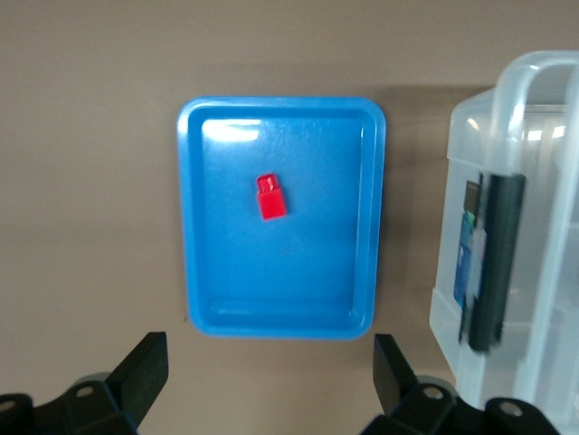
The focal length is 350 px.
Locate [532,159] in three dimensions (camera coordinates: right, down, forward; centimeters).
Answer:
(32.5, -8.4, 47.0)

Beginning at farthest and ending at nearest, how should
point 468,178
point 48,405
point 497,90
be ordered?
1. point 468,178
2. point 497,90
3. point 48,405

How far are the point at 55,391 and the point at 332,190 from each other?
55.4 centimetres

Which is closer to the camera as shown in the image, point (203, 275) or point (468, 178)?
point (468, 178)

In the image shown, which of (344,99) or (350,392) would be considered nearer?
(344,99)

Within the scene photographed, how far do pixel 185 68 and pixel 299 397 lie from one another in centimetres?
52.0

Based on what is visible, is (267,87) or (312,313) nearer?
(267,87)

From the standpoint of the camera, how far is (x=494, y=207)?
0.318 metres

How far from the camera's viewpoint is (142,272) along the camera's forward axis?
1.708ft

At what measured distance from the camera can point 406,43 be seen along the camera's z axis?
44.3 cm

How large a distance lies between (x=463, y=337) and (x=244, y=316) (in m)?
0.301

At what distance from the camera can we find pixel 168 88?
1.509ft

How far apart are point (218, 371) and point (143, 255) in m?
0.219

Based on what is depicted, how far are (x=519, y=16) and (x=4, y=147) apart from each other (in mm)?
700

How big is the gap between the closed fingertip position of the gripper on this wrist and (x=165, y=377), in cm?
4.7

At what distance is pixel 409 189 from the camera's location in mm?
487

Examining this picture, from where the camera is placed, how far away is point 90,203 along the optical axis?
0.497 metres

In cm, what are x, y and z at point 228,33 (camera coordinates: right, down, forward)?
(-8.1, -23.9, 44.3)

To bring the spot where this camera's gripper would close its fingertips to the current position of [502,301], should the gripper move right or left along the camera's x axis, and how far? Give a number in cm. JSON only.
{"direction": "right", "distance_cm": 21.5}

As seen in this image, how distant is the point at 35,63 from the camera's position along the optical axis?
1.493 feet

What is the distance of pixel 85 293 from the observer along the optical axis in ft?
1.737

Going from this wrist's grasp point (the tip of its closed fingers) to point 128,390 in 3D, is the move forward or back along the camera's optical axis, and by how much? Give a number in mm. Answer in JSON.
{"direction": "back", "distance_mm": 48}

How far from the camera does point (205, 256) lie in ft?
1.664

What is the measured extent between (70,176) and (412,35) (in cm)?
49.8

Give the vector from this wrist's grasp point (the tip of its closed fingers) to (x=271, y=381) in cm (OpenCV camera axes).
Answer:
(-2.3, 19.4, 39.7)

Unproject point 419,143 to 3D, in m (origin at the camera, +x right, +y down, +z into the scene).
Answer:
(0.171, -0.105, 0.472)

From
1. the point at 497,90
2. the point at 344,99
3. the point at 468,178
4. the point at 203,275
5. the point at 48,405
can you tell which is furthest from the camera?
the point at 203,275
